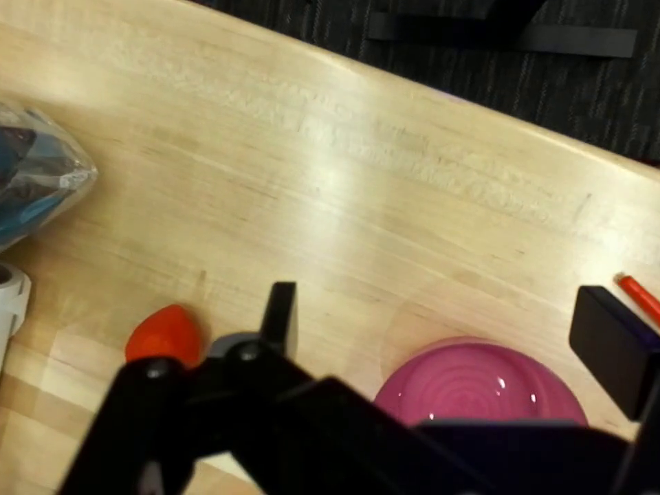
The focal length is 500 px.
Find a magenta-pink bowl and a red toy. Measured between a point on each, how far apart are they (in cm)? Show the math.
Magenta-pink bowl: at (480, 385), depth ≈ 31.6 cm
Red toy: at (166, 334), depth ≈ 32.0 cm
Offset across the image ≈ 20.1 cm
Depth offset = 32.0 - 31.6 = 0.4 cm
Distance = √(offset across the image² + depth offset²) = √(20.1² + 0.4²) = 20.1 cm
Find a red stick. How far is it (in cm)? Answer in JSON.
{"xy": [659, 310], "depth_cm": 28.5}
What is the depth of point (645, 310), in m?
0.289
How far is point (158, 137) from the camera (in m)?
0.330
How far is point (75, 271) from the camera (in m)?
0.354
